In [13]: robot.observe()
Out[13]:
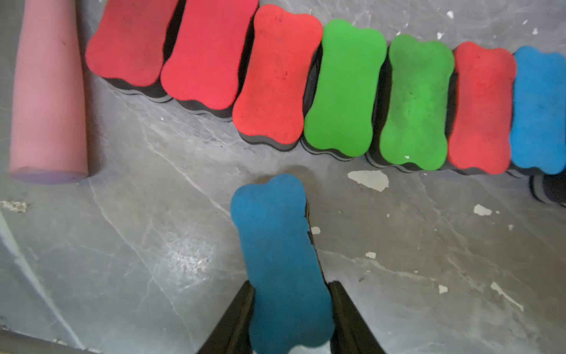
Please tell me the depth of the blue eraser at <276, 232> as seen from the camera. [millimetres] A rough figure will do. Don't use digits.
Ninety-four millimetres

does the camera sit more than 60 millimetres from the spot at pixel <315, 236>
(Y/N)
Y

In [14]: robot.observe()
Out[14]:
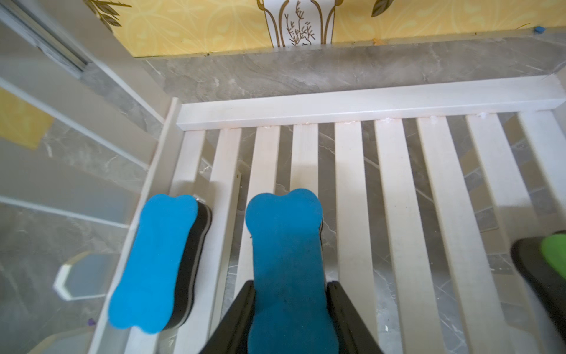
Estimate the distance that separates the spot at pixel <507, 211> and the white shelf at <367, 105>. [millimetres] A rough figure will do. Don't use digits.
One hundred three millimetres

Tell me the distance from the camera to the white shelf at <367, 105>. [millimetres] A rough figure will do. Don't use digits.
One hundred forty-eight millimetres

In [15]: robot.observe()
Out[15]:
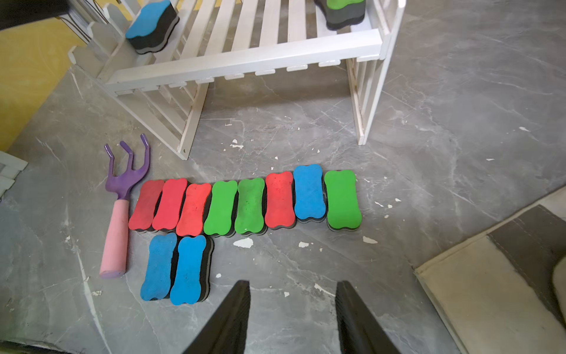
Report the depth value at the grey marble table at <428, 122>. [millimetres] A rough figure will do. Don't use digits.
Two hundred ninety-one millimetres

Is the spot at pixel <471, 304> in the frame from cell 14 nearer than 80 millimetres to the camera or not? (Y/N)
N

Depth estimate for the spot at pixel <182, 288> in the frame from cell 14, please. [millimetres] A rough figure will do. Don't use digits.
One hundred twelve millimetres

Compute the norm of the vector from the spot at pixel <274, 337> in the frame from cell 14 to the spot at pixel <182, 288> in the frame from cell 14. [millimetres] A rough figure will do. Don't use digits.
Sixty-four millimetres

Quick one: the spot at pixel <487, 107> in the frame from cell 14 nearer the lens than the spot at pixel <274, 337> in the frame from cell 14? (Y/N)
N

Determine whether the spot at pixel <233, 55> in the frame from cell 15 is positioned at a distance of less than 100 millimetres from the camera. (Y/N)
N

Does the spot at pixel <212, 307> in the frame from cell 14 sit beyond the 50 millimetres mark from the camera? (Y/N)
Y

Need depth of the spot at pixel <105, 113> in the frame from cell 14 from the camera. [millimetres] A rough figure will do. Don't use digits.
One hundred nineteen millimetres

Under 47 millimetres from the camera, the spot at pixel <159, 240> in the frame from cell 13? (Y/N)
N

